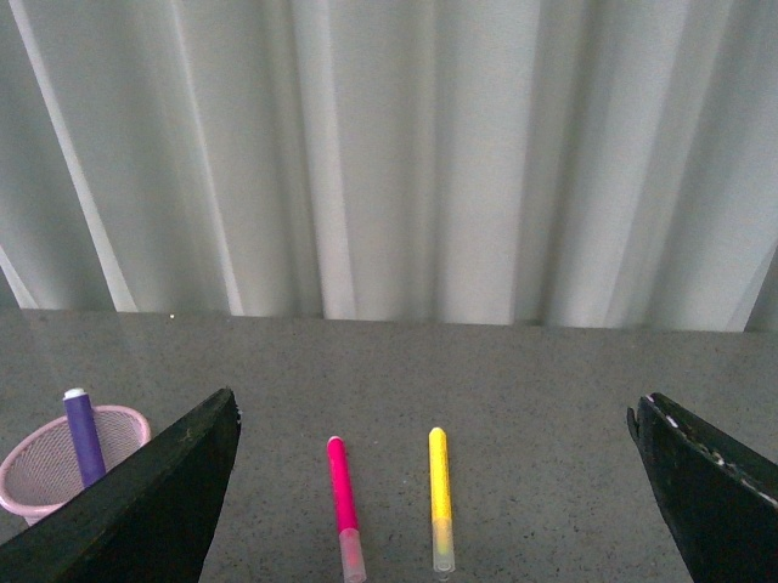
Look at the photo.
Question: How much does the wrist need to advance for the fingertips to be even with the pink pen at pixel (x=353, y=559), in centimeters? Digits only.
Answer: 13.4

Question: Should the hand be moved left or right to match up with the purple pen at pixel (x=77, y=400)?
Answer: left

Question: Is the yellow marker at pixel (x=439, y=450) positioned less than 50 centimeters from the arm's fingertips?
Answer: yes

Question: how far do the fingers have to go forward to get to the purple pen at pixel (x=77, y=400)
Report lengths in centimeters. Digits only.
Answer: 17.4

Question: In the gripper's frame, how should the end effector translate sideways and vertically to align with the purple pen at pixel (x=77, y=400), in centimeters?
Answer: left 22.3 and down 15.7

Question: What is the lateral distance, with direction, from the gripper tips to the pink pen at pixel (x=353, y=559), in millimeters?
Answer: left 35

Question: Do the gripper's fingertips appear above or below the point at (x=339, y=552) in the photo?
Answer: above

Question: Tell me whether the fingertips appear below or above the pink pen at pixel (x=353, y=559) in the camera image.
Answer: above

